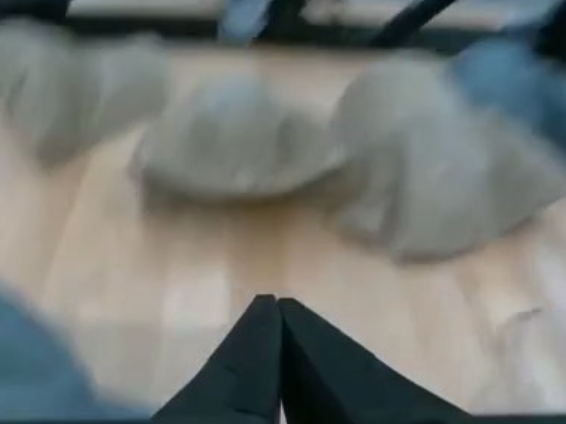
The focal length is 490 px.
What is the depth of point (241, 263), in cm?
39.7
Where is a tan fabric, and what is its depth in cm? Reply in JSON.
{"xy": [457, 175], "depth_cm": 38.9}
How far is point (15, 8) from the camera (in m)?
0.526
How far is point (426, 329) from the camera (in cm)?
35.9
